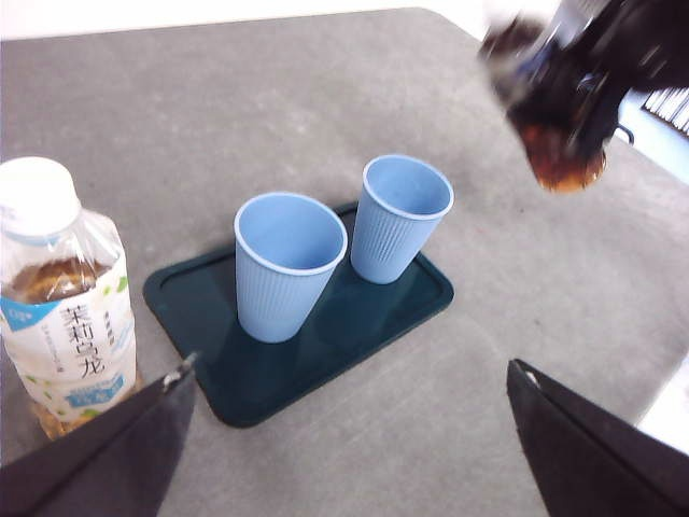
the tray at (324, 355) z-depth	422 millimeters
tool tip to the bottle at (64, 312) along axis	92 millimeters
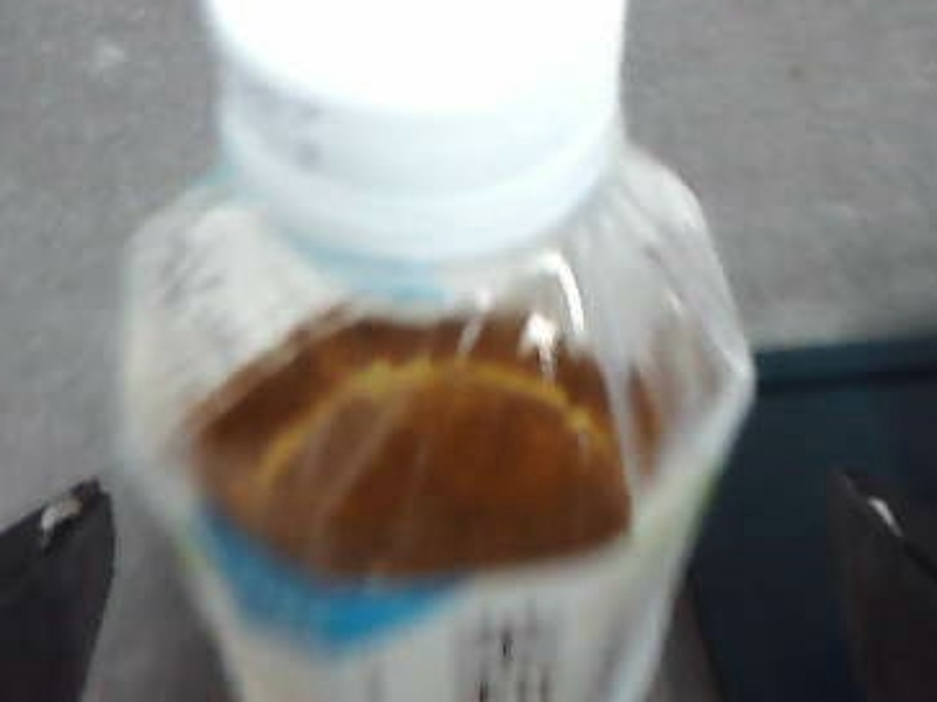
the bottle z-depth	106 millimeters
